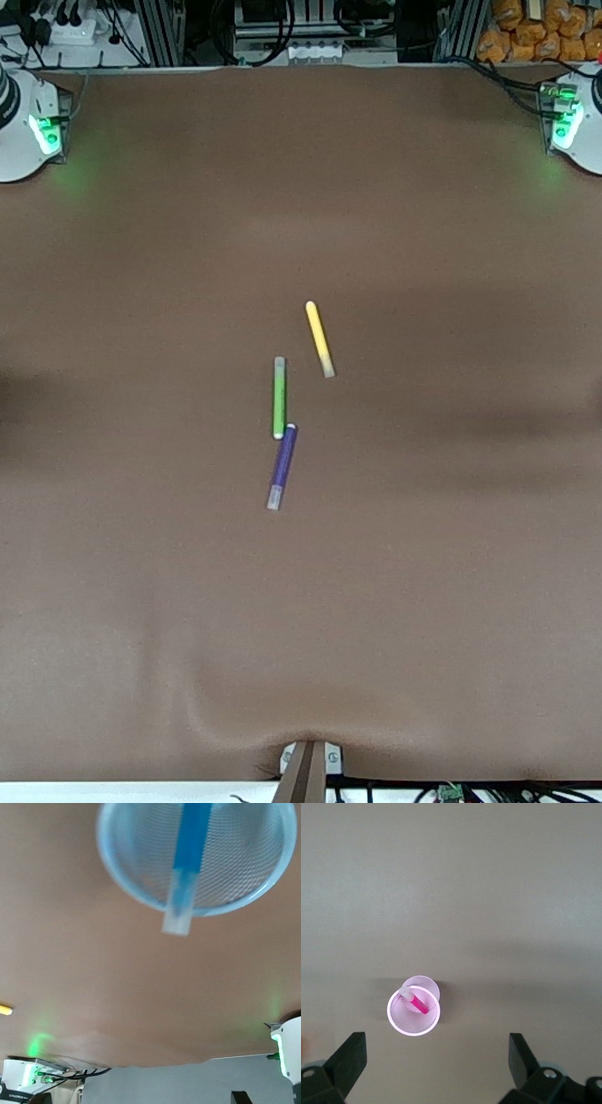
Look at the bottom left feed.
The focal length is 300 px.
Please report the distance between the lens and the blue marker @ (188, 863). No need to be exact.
The camera is 6 inches from the blue marker @ (188, 863).
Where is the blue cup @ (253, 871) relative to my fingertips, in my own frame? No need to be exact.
Should be 2 inches right, 5 inches up and 1 inch forward.
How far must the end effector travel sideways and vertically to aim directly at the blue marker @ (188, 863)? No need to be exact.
1 inch right and 5 inches up.
